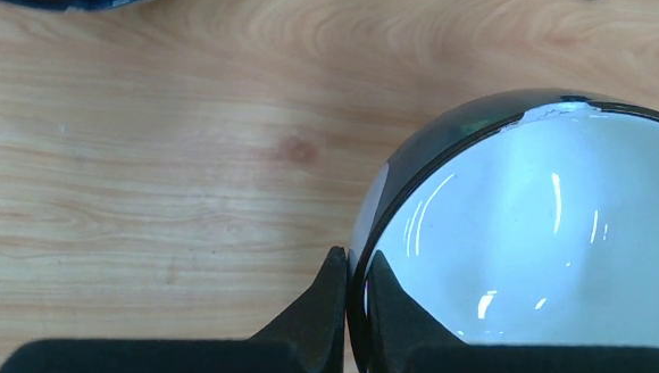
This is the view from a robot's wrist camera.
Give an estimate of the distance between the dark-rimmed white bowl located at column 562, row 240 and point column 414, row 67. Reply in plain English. The distance is about 3.8 in.
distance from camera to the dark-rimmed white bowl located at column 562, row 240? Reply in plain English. It's 6.3 in away.
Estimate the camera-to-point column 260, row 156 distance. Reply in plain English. 8.2 in, roughly.
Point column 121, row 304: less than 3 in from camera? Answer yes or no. No.
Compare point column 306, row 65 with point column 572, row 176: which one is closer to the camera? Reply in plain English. That would be point column 572, row 176.
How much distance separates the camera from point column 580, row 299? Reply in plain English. Close to 6.2 in.
